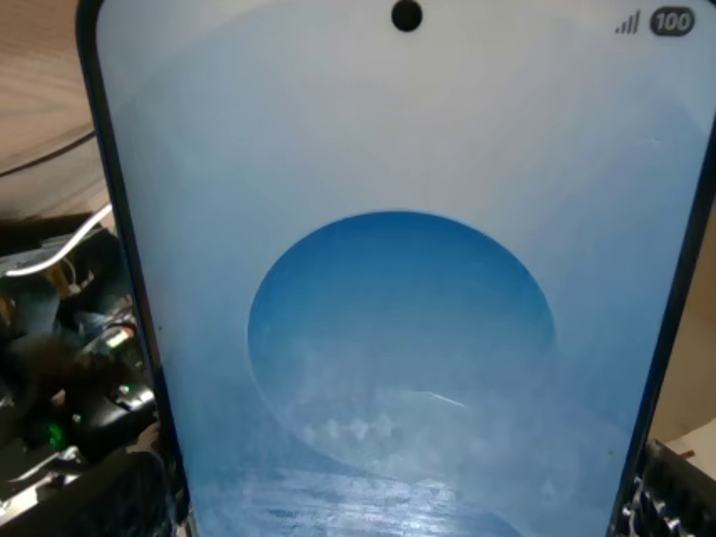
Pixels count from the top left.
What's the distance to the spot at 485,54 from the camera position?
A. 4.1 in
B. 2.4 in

B

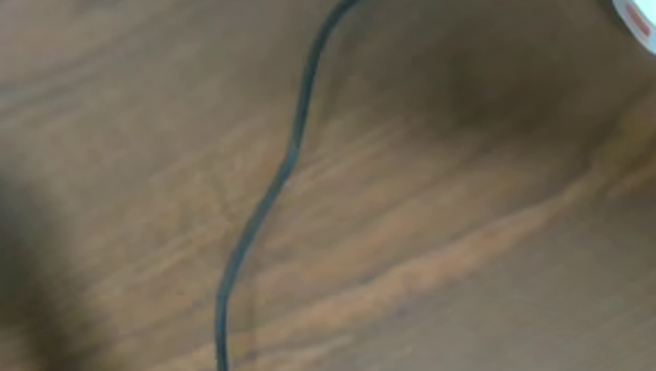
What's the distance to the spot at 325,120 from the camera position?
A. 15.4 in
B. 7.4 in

A

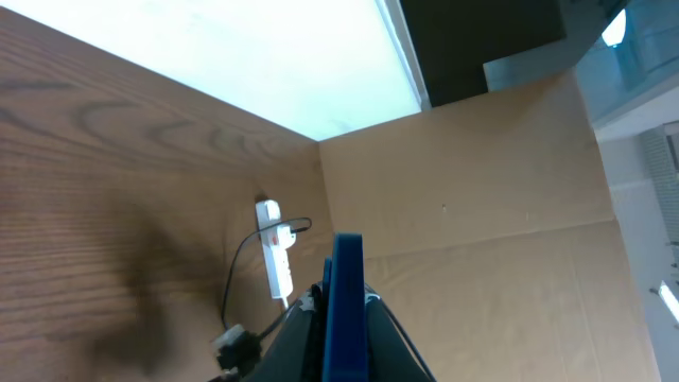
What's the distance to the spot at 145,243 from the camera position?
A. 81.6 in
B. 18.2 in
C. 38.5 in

B

